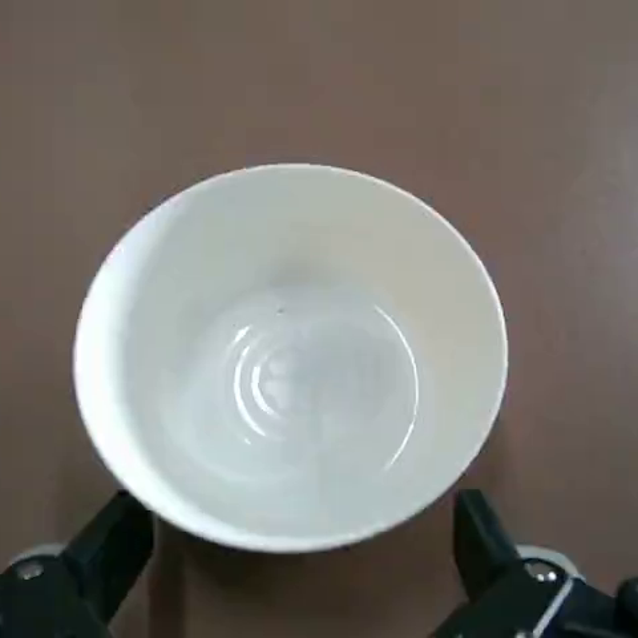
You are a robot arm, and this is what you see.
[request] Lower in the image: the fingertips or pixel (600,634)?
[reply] pixel (600,634)
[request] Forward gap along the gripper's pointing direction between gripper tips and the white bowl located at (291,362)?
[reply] 3.2 cm
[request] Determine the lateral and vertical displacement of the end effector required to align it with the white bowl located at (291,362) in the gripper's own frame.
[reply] left by 0.7 cm, then up by 3.4 cm
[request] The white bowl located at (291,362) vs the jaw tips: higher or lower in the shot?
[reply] higher
